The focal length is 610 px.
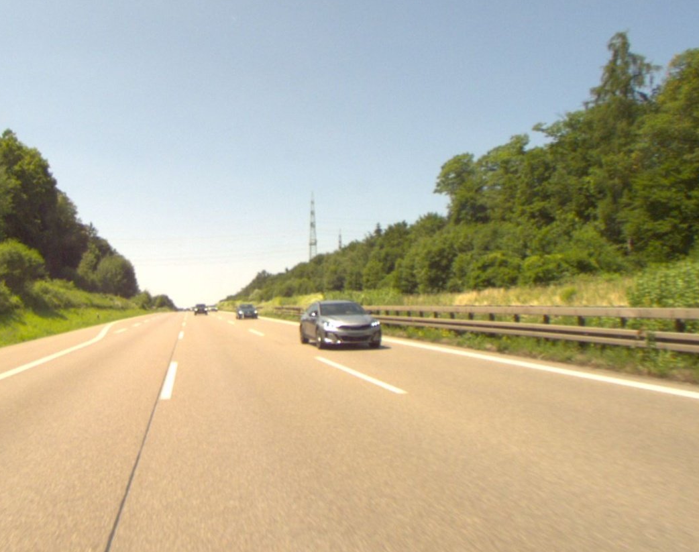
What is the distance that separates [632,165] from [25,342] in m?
75.4

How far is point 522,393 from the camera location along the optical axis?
11.2 metres

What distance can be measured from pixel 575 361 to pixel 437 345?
654 cm

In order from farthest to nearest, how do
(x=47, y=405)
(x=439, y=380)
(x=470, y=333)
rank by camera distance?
(x=470, y=333) > (x=439, y=380) > (x=47, y=405)

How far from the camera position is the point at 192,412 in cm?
899

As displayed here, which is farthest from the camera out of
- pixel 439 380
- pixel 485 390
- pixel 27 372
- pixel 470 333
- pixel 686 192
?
pixel 686 192

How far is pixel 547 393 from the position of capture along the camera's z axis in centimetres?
1112

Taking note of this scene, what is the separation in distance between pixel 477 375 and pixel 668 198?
72.0 metres

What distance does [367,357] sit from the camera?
17.4m

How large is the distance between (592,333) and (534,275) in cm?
5805

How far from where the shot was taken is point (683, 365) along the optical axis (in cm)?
1204

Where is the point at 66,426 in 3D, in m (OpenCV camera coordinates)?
(-3.90, 2.08, 7.65)

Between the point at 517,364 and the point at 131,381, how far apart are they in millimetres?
8718

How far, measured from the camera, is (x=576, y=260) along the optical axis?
236 feet

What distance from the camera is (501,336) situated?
1781 centimetres

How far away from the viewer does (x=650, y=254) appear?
79.3m

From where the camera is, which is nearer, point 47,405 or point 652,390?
point 47,405

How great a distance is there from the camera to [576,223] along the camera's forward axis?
266ft

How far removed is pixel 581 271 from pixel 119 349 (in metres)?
59.9

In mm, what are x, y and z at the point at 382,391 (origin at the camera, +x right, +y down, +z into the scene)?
(414, 2038, 11248)

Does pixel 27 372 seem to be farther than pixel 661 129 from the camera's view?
No

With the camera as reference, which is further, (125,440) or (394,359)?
(394,359)

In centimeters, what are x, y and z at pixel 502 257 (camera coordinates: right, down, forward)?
(1649, -193, 8234)
